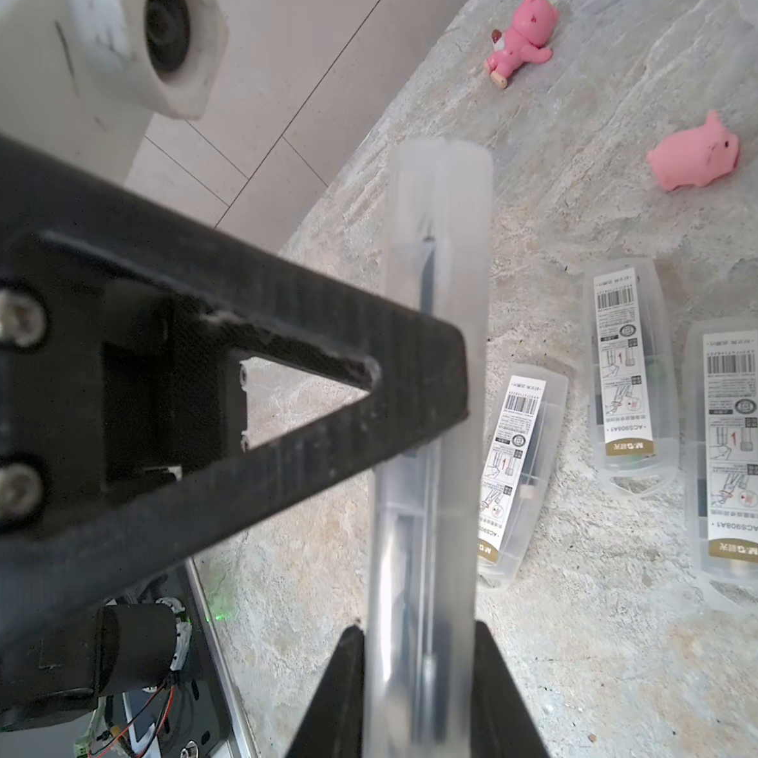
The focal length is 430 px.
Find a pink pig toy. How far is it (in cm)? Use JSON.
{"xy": [520, 47], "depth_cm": 38.5}
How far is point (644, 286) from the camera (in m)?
0.27
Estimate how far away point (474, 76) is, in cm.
44.0
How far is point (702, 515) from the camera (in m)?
0.22
